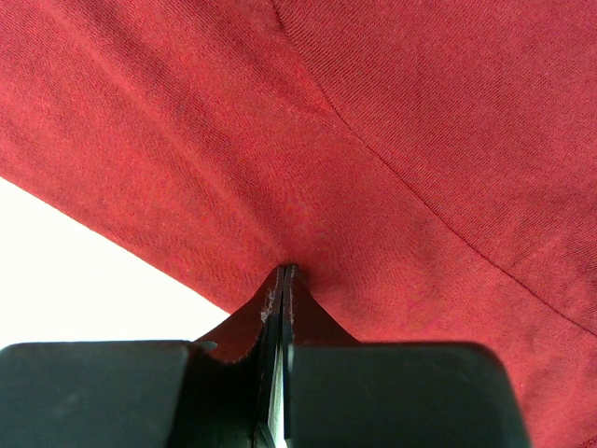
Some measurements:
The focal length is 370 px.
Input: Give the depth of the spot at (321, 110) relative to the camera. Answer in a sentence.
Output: From the lens, the spot at (321, 110) is about 11 cm away.
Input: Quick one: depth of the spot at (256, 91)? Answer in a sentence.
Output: Seen from the camera, the spot at (256, 91) lies at a depth of 11 cm.
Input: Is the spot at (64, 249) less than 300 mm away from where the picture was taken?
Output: yes
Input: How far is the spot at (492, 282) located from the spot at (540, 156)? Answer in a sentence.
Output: The straight-line distance between the spot at (492, 282) and the spot at (540, 156) is 5 cm.
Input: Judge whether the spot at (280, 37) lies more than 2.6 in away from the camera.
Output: yes
